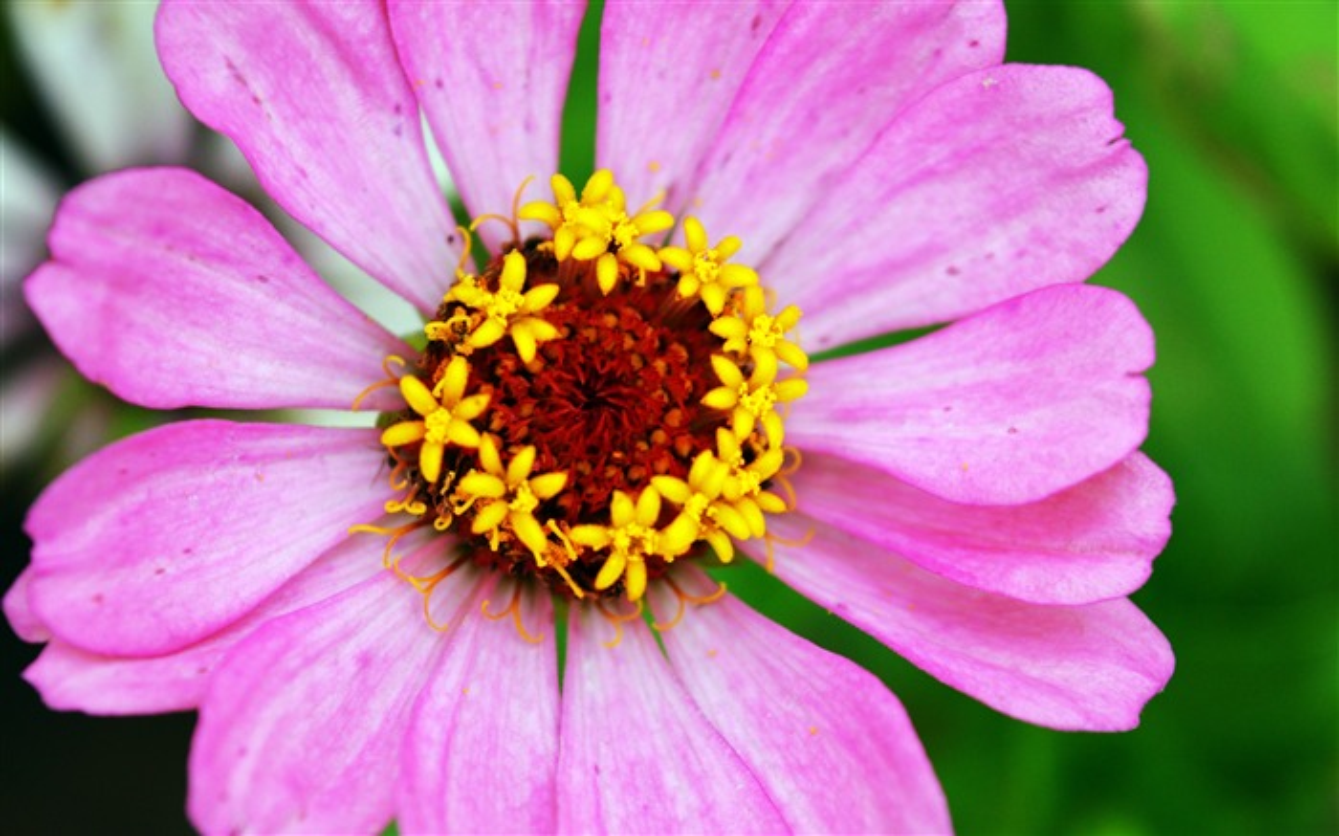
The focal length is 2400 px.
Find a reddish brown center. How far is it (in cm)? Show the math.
Position in the image: (590, 396)
Endpoints: (482, 561), (666, 274)
Size in pixels = sqrt((666 - 482)**2 + (561 - 274)**2) = 341 px
Real size ~ 1.8 cm
Depth = focal length * real size / size in pixels = 2400 * 1.8 / 341 = 12.7 cm
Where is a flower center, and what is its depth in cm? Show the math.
Position in the image: (595, 400)
Endpoints: (389, 561), (756, 278)
Size in pixels = sqrt((756 - 389)**2 + (561 - 278)**2) = 463 px
Real size ~ 2.4 cm
Depth = focal length * real size / size in pixels = 2400 * 2.4 / 463 = 12.4 cm
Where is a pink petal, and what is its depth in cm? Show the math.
Position in the image: (986, 632)
Endpoints: (775, 555), (1154, 693)
Size in pixels = sqrt((1154 - 775)**2 + (693 - 555)**2) = 403 px
Real size ~ 2.1 cm
Depth = focal length * real size / size in pixels = 2400 * 2.1 / 403 = 12.5 cm
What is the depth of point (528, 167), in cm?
13.0
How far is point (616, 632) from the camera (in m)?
0.13
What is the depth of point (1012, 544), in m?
0.12
